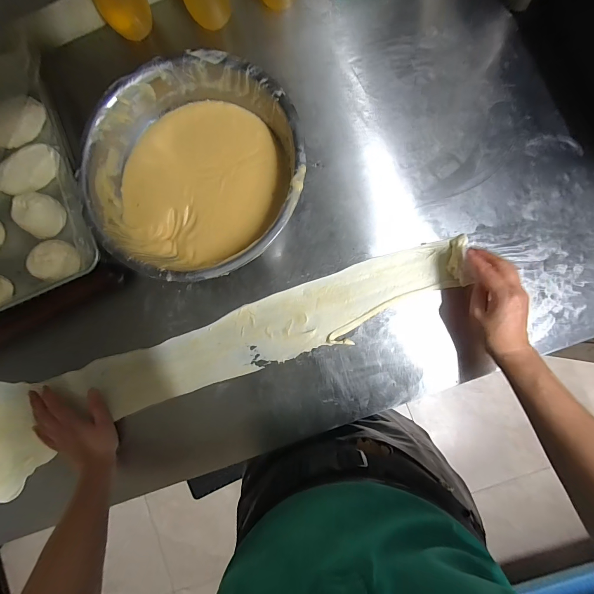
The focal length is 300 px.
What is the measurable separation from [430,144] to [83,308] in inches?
25.86

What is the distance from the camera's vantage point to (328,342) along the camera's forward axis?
0.475 metres

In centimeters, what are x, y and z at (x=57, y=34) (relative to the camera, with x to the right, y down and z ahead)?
(-40.2, -44.1, 51.1)

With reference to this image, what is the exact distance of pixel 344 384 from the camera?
470 mm

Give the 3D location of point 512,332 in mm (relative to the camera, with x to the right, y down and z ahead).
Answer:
(270, 44, 382)

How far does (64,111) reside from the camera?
1.808 ft

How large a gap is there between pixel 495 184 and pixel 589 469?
0.388m

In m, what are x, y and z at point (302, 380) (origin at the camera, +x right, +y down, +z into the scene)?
(0.009, 0.133, 0.480)

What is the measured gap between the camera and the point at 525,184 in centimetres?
47.3

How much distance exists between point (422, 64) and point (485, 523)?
63.39 inches

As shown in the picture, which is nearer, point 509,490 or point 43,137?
point 43,137

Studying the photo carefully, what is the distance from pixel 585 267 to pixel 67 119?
2.962 ft

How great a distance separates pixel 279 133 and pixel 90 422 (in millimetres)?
534

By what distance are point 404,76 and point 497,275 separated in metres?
0.367

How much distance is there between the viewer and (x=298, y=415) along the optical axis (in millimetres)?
482

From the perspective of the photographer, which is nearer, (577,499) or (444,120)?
(577,499)

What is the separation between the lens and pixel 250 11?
21.63 inches

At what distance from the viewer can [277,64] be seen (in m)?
0.603

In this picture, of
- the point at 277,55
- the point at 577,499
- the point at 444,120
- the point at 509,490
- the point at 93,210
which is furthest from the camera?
the point at 509,490

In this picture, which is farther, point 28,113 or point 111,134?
point 28,113

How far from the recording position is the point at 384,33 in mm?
537

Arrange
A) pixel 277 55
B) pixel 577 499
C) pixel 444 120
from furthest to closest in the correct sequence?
1. pixel 277 55
2. pixel 444 120
3. pixel 577 499

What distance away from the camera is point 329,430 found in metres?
0.477
